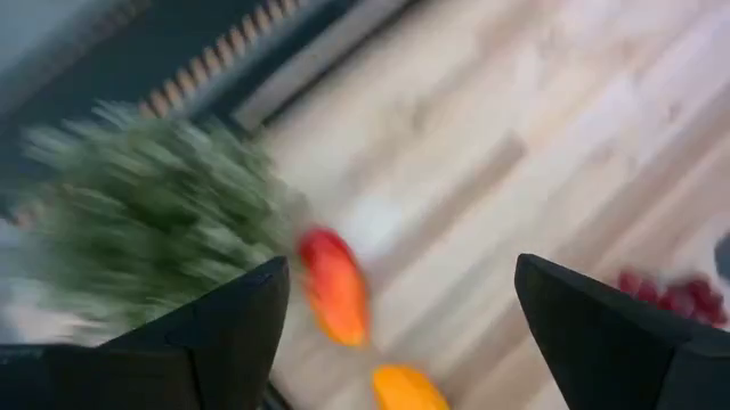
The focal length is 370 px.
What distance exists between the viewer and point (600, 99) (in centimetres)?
43.0

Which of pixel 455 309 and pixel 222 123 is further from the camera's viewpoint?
pixel 222 123

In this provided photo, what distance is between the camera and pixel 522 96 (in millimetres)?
436

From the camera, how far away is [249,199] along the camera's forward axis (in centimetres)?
26.3

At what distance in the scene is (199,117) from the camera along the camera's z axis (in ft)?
1.457

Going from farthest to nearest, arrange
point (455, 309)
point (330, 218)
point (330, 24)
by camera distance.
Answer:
point (330, 24), point (330, 218), point (455, 309)

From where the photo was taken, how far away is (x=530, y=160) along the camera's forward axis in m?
0.419

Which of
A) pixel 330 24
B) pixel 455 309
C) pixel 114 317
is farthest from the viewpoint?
pixel 330 24

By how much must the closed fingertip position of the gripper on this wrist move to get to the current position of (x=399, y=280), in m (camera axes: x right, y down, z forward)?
(0.023, 0.058, 0.288)

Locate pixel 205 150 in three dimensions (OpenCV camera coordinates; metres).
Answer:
(-0.105, -0.037, 0.237)

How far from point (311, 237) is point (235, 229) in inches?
4.66

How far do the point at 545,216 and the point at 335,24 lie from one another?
0.339 metres

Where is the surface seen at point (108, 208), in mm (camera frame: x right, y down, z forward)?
(-163, 0, 229)

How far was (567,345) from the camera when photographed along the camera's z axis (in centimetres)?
8.3

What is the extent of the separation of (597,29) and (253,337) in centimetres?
54.1

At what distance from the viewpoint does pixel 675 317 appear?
6.7 centimetres

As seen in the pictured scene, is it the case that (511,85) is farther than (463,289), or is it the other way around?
(511,85)

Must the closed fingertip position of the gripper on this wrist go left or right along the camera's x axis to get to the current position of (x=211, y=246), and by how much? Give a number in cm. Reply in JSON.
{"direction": "left", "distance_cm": 11.4}

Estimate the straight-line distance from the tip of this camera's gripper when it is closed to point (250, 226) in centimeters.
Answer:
18.1

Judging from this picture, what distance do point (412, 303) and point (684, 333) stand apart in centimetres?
34.0

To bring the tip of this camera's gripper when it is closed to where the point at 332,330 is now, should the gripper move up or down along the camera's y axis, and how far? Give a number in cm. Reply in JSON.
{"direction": "down", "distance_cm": 9.5}

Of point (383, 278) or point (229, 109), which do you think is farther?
point (229, 109)

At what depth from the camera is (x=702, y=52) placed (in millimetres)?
435

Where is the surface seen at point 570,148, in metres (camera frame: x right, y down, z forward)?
(0.231, -0.069, 0.419)

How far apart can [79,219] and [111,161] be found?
46 mm

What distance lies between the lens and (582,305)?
7.7cm

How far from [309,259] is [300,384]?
136 millimetres
